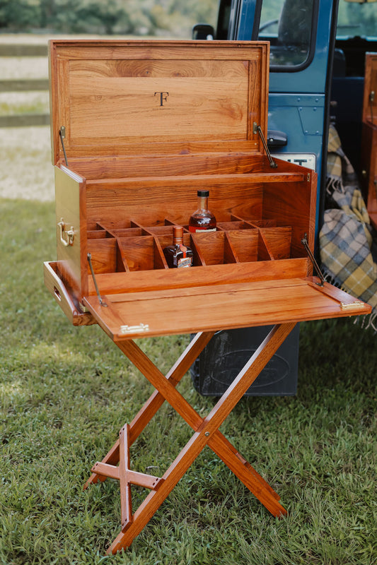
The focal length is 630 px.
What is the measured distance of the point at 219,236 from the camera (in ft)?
8.01

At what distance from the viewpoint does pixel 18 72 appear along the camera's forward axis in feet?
43.2

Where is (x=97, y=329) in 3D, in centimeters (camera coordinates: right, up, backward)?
(-59, -30, -410)

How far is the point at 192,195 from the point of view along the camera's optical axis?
2.71 m

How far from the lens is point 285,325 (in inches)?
88.0

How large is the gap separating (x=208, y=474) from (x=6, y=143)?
864cm

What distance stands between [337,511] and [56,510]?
1.11m

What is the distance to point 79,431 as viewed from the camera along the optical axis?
298 cm

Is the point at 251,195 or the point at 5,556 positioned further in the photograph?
the point at 251,195

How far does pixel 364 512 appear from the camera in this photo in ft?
8.16

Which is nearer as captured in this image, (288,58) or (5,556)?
(5,556)

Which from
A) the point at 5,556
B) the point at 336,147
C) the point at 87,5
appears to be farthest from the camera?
the point at 87,5

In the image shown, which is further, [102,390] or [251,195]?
[102,390]

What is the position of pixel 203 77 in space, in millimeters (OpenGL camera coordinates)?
(60, 835, -2570)

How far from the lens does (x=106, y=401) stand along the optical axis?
10.9 ft

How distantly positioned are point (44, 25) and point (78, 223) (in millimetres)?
24459

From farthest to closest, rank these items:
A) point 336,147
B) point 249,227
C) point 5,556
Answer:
point 336,147 > point 249,227 > point 5,556

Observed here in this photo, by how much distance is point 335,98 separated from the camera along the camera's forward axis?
4.09 meters

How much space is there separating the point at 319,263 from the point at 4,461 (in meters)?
1.71

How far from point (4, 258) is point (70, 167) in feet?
9.73

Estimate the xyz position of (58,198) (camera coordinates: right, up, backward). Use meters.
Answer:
(-0.50, 0.32, -2.41)

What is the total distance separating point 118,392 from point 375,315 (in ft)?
4.53

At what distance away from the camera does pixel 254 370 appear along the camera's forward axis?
225 cm
